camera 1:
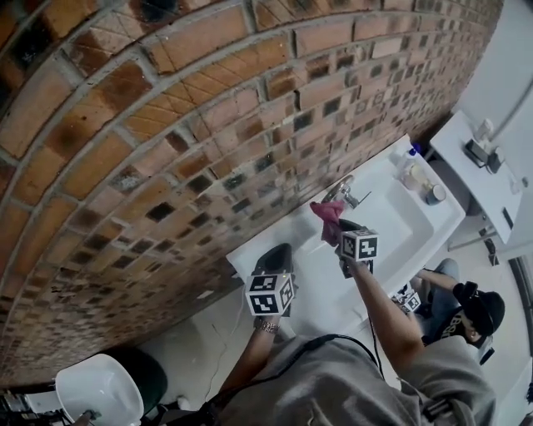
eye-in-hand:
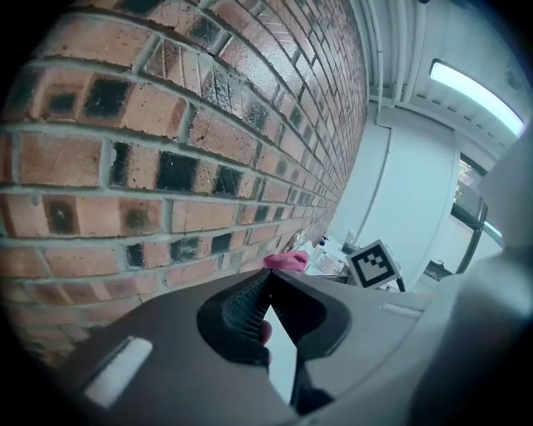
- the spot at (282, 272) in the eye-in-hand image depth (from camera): 97 mm.
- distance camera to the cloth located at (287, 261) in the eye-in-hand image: 267 mm.
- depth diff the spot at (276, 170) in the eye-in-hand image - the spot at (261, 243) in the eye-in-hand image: -87 mm.
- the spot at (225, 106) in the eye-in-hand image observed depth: 131 mm.
